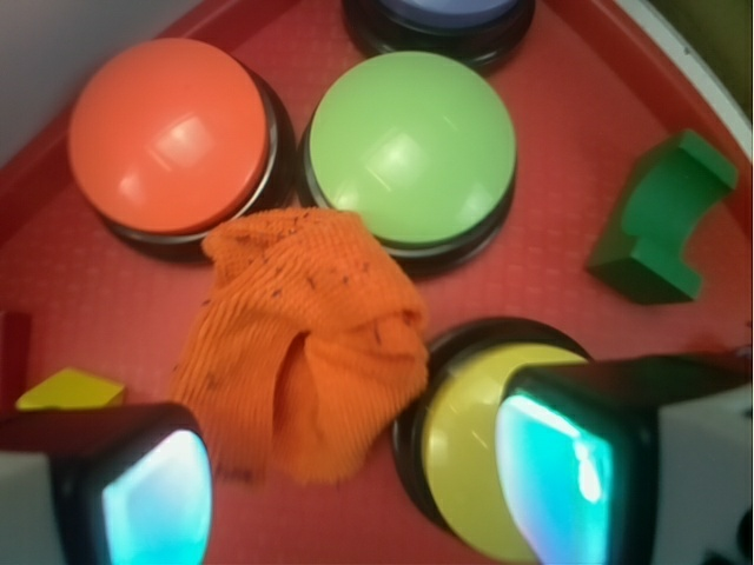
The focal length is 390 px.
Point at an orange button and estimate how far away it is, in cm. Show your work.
Location: (169, 123)
Edge pixels: (86, 197), (269, 88)
Size in pixels = √((269 − 86)² + (197 − 88)²) = 213 px
Actual size ≈ 7.5 cm
Depth = focal length × actual size / size in pixels = 390 × 7.5 / 213 = 13.7 cm
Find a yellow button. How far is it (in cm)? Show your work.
Location: (478, 452)
Edge pixels: (453, 534), (511, 318)
Size in pixels = √((511 − 453)² + (534 − 318)²) = 224 px
Actual size ≈ 7.5 cm
Depth = focal length × actual size / size in pixels = 390 × 7.5 / 224 = 13.1 cm
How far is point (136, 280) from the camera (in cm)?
16.3
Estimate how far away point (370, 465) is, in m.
0.153
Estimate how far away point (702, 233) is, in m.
0.162
